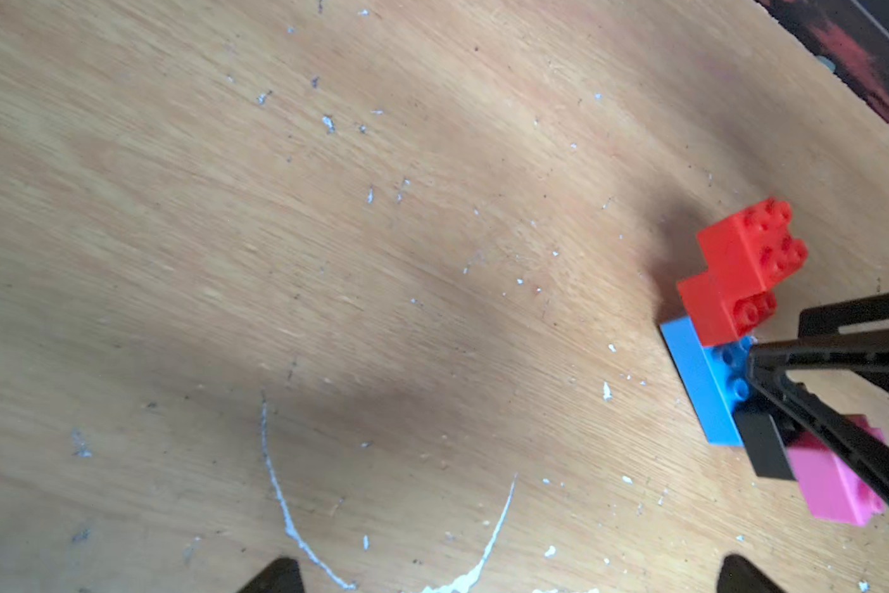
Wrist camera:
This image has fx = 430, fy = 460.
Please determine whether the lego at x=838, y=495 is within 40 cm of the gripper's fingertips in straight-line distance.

Yes.

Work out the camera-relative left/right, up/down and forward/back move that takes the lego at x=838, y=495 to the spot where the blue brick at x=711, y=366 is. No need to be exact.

Left 4 cm, then up 5 cm, then forward 2 cm.

